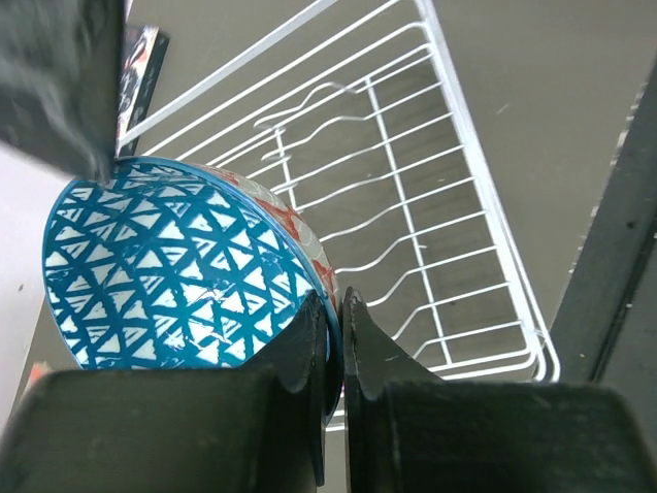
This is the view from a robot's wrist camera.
Depth estimate for the point at (x=606, y=300), please. [cm]
Answer: 29.6
hey which is further back, the point at (x=403, y=225) or the point at (x=71, y=245)
Answer: point at (x=403, y=225)
Which one's nearer, the point at (x=163, y=55) or the point at (x=129, y=173)?
Answer: point at (x=129, y=173)
I want to know how far the point at (x=468, y=123) is from the point at (x=606, y=300). [cm]
Answer: 18.1
Depth comparison between the point at (x=468, y=123) and the point at (x=331, y=47): which is farther?
Answer: point at (x=331, y=47)
